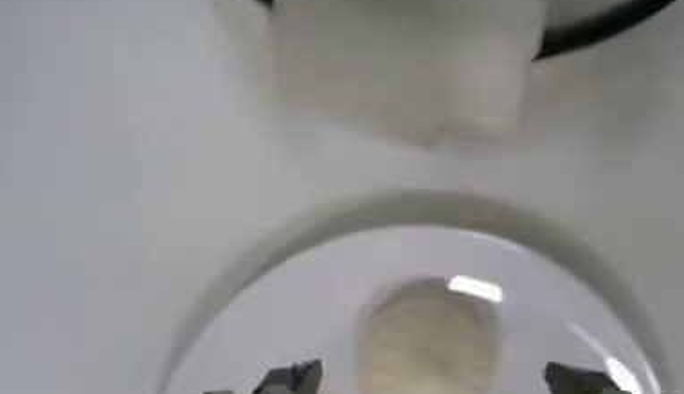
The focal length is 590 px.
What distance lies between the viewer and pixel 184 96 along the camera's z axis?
38.6cm

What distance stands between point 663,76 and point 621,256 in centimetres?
12.7

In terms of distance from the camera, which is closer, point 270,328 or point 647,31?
point 270,328

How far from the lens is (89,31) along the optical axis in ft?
1.294

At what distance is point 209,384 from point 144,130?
16.0 cm

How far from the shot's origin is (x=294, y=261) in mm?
343

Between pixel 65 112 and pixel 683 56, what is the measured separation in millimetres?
404

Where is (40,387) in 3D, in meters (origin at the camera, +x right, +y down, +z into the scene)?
(-0.175, 0.112, 0.357)

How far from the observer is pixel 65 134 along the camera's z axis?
0.383 metres

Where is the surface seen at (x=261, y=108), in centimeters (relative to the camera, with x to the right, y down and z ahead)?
(-4.9, -5.5, 38.3)

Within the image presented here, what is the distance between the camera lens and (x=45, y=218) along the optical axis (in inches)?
14.72

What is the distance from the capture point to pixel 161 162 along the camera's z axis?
0.379 meters

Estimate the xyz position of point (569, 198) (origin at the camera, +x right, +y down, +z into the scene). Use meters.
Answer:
(0.148, 0.001, 0.369)

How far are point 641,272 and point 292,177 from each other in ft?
0.762

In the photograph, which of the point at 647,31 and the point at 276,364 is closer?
the point at 276,364

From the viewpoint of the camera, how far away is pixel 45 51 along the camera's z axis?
39.3 centimetres

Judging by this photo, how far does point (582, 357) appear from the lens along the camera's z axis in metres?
0.341

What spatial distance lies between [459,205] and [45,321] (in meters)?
0.258

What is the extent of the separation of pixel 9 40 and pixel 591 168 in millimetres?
376

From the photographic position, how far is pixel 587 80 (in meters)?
0.383
